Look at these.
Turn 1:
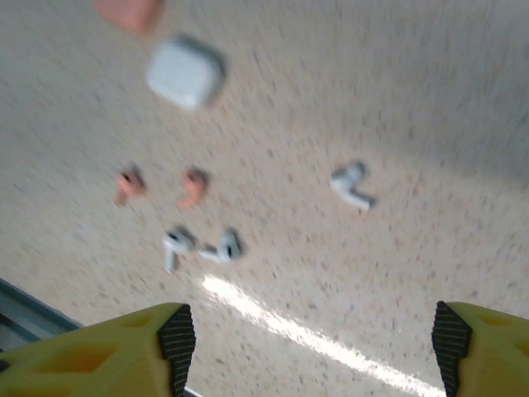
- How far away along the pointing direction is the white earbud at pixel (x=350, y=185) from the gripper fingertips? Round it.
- 15 centimeters.
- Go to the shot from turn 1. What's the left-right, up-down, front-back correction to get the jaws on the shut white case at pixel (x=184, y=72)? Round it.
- 9 centimeters left, then 2 centimeters up, then 21 centimeters forward.
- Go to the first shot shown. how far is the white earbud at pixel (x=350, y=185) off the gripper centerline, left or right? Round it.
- 3 centimeters right.
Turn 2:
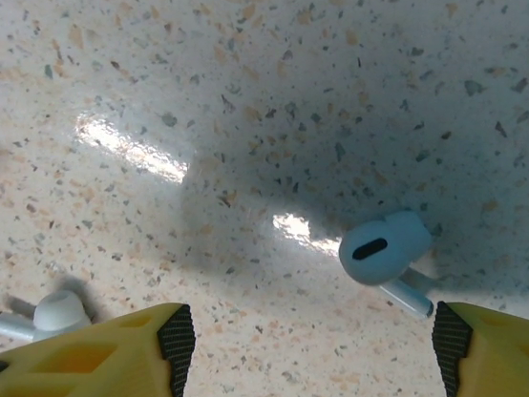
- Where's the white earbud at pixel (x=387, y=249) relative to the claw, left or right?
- Right.
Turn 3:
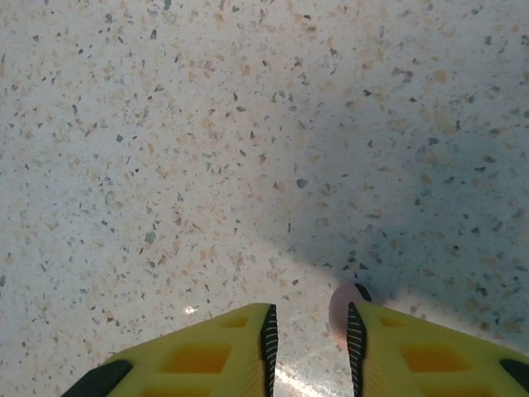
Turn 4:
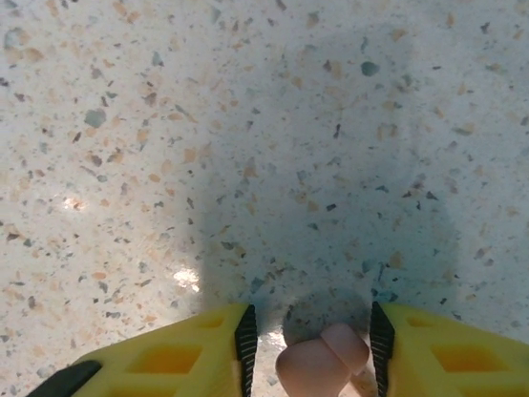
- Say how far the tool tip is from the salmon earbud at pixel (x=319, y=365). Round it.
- 1 centimeter.
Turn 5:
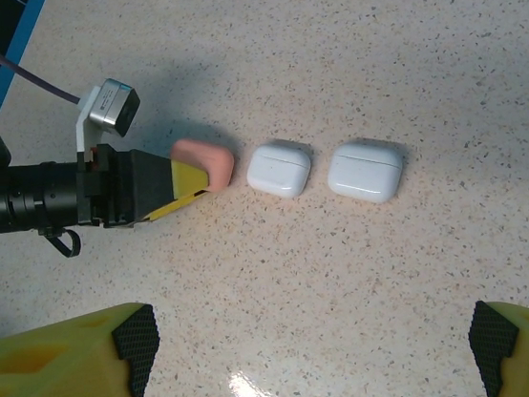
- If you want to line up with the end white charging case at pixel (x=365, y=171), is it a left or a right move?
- Right.
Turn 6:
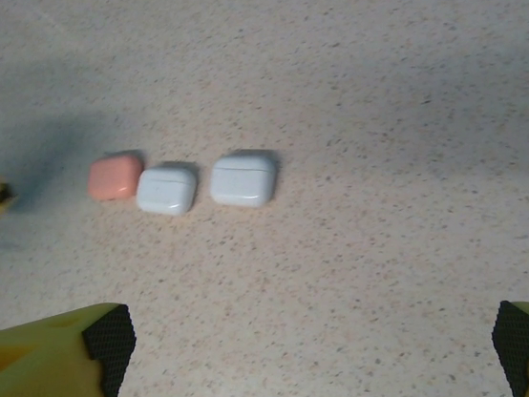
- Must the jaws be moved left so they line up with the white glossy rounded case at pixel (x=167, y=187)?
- Yes.
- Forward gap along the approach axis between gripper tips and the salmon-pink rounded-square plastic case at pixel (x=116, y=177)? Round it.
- 26 centimeters.
